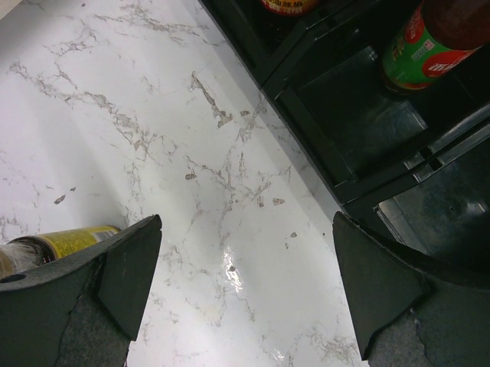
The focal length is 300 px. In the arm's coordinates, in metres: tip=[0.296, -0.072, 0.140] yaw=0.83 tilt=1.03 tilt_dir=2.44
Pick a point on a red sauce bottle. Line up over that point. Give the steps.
Red sauce bottle: at (445, 30)
Going straight down, the gripper lands at: (257, 224)
Offset right in the picture ≈ 0.127 m
Offset up in the picture ≈ 0.123 m
Picture right, in the arm's axes = (cos(yaw), sin(yaw)) = (cos(0.83), sin(0.83)) = (0.675, 0.738)
Picture up, in the arm's axes = (-sin(yaw), cos(yaw)) = (-0.738, 0.675)
Move = offset right × picture right + offset up × picture up = 0.127 × (0.675, 0.738) + 0.123 × (-0.738, 0.675) = (-0.005, 0.177) m
New position = tip + move = (0.296, -0.072) + (-0.005, 0.177) = (0.291, 0.105) m
Distance to move = √((-0.005)² + 0.177²) = 0.177 m
Already lined up (within 0.02 m)? 0.177 ≥ 0.02, so no
